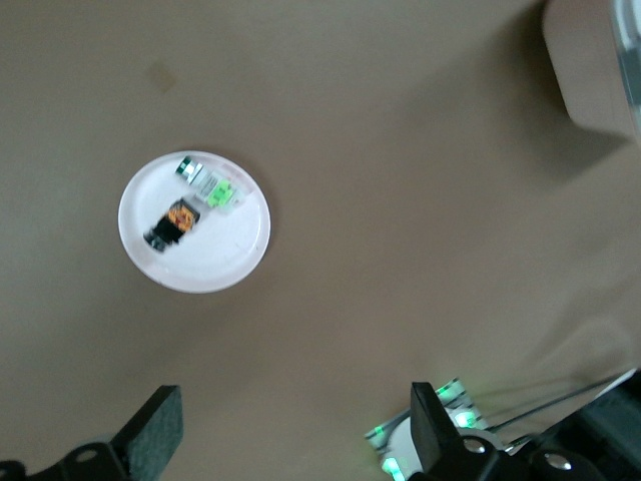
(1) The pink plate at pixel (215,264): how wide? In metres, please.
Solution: I'd say 0.189 m.
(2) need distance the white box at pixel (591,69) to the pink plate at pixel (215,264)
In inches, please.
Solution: roughly 20.6 in
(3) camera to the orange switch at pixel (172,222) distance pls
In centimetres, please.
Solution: I'd say 48.8 cm.
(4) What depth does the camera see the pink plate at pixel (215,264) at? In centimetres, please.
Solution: Somewhere near 53.4 cm.
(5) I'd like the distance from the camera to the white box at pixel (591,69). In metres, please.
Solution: About 0.449 m from the camera.
